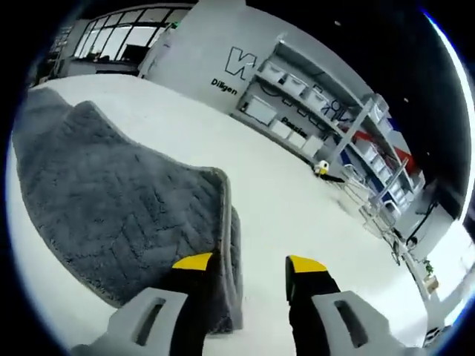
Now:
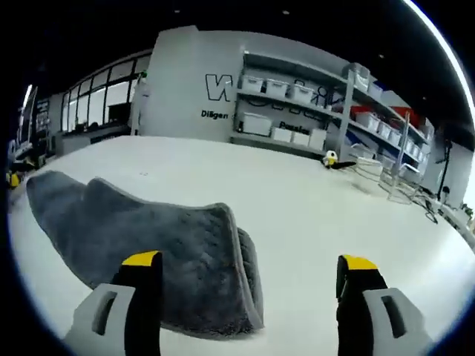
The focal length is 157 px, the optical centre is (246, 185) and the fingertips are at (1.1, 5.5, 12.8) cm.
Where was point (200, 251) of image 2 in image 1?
[183, 219]
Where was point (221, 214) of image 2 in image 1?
[215, 182]
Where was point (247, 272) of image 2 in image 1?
[232, 258]
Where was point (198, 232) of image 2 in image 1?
[184, 195]
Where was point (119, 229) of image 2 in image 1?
[93, 165]
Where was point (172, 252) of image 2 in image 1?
[148, 212]
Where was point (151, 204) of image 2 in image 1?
[137, 146]
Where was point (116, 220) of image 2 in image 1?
[93, 153]
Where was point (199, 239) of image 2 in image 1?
[183, 204]
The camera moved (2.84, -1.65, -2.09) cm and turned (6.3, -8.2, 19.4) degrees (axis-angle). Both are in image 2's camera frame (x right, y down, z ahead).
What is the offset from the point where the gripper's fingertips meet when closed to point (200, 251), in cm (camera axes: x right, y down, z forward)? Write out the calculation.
In image 1: (183, 219)
Lens distortion: small
Without the rotation = (183, 219) rotated by (-6.3, 8.2, -19.4) degrees = (223, 251)
Shift in x = 223 - 200 = 23 px
Pixels from centre = 223 - 246 = -23 px
Depth = (focal length * move right - pixels from centre * move ahead) / shift = (157 * 2.84 - (-23) * (-2.09)) / 23 = (445.88 - 48.07) / 23 = 397.81 / 23 = 17.3 cm
Right of the camera ≈ -5.5 cm
Down from the camera ≈ 8.0 cm
Offset = (right, down, depth) - fingertips = (-5.5, 8.0, 17.3) - (1.1, 5.5, 12.8) = (-6.6, 2.5, 4.5) cm
Would the fingertips close on that exact spot? no
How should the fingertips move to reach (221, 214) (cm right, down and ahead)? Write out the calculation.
In image 1: (215, 182)
Lens distortion: small
Without the rotation = (215, 182) rotated by (-6.3, 8.2, -19.4) degrees = (241, 206)
Shift in x = 241 - 221 = 20 px
Pixels from centre = 241 - 246 = -5 px
Depth = (focal length * move right - pixels from centre * move ahead) / shift = (157 * 2.84 - (-5) * (-2.09)) / 20 = (445.88 - 10.45) / 20 = 435.43 / 20 = 21.8 cm
Right of the camera ≈ -3.5 cm
Down from the camera ≈ 4.2 cm
Offset = (right, down, depth) - fingertips = (-3.5, 4.2, 21.8) - (1.1, 5.5, 12.8) = (-4.6, -1.3, 9.0) cm
Would the fingertips close on that exact spot? no
